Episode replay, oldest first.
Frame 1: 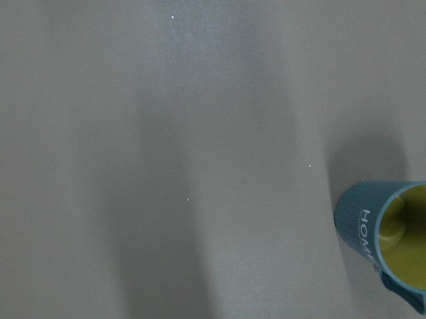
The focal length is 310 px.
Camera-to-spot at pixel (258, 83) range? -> 33.3 centimetres.
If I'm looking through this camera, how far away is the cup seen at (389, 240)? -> 32.4 centimetres.
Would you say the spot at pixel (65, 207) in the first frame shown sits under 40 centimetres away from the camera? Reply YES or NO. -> YES.
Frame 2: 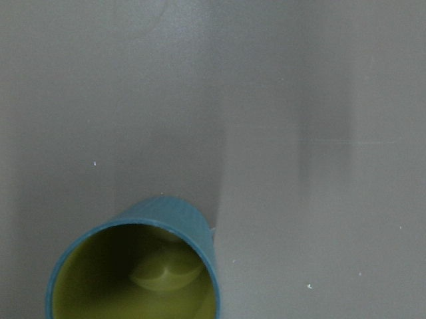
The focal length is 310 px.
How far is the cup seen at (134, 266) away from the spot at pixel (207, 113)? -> 13.4 centimetres.
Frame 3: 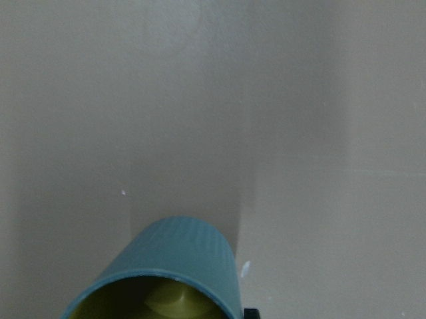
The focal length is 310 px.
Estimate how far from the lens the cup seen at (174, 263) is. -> 14.6 centimetres.
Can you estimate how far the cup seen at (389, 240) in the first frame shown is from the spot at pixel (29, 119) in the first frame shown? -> 41.1 centimetres.
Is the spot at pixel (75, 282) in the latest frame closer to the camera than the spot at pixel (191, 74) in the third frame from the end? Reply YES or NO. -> YES.
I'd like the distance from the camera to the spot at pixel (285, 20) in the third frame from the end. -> 33.4 centimetres.
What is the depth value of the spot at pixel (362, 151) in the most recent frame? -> 22.6 centimetres.
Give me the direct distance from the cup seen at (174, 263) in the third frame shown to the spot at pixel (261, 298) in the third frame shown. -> 11.4 centimetres.
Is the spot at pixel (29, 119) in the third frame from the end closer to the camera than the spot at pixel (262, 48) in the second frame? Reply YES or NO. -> NO.
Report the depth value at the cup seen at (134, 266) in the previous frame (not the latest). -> 24.1 centimetres.
